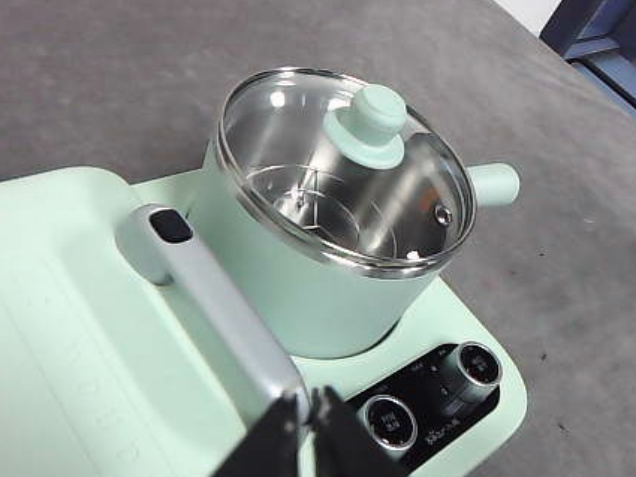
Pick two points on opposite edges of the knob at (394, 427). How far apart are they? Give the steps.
Real span ≈ 3.2 cm
Edges: (368, 400), (412, 445)
Span in the image = √((412 - 368)² + (445 - 400)²) = 63 px
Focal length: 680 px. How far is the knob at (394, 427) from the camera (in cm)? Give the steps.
Distance = focal length · real span / span in the image = 680 · 3.2 / 63 = 34.5 cm
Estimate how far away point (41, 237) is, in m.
0.346
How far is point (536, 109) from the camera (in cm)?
83.9
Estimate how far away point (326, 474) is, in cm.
9.7
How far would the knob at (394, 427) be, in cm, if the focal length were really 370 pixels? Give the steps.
Distance = focal length · real span / span in the image = 370 · 3.2 / 63 = 18.8 cm
